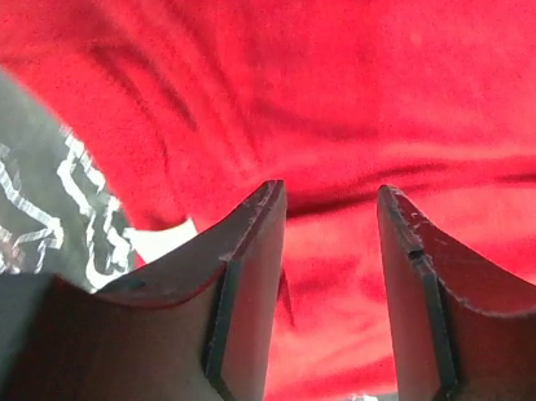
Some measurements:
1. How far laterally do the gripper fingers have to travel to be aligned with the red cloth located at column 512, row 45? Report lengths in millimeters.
55 millimeters right
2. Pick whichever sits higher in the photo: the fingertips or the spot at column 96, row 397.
The fingertips
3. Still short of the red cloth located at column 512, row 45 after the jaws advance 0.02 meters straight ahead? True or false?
True
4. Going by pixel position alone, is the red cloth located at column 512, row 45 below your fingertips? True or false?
False
